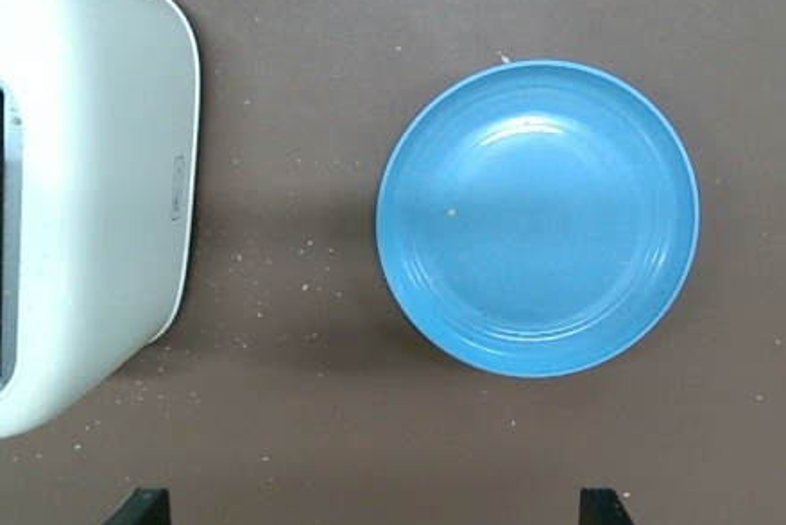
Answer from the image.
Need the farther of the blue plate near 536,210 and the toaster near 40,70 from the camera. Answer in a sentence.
Between the blue plate near 536,210 and the toaster near 40,70, the one lying at greater depth is the blue plate.

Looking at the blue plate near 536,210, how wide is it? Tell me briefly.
Edge to edge, the blue plate near 536,210 spans 7.8 in.

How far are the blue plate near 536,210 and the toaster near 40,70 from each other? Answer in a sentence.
distance from the blue plate near 536,210 to the toaster near 40,70 is roughly 11.2 in

